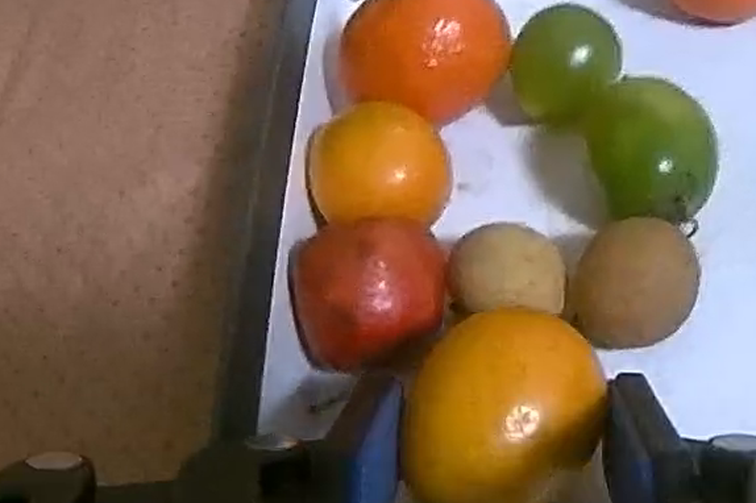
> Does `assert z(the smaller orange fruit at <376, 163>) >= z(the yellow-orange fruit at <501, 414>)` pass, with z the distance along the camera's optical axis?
Yes.
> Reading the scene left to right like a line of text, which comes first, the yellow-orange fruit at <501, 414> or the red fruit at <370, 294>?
The red fruit.
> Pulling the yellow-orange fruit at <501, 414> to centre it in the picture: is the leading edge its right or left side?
Left.
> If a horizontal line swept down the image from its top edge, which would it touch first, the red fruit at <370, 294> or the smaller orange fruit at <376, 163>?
The smaller orange fruit.
